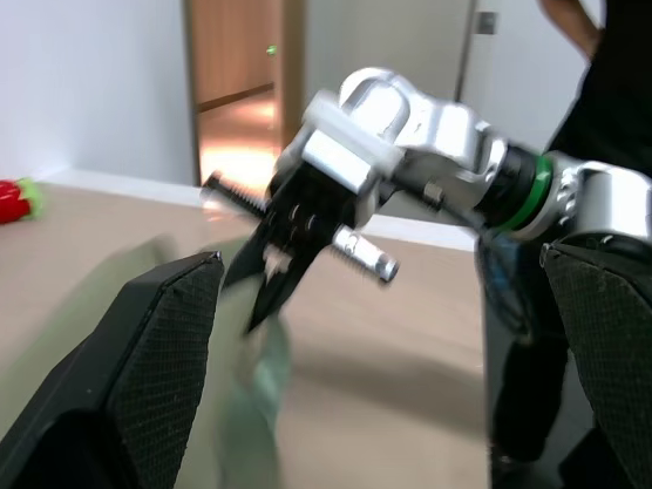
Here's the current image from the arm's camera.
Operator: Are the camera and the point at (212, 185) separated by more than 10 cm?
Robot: Yes
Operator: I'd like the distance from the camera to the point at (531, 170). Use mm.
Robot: Around 325 mm
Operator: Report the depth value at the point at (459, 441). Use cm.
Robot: Around 35.6 cm
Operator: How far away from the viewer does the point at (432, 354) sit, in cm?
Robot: Around 44.2 cm
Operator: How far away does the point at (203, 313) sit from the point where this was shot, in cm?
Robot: Around 9.1 cm
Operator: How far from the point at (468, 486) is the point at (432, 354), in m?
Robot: Around 0.137 m
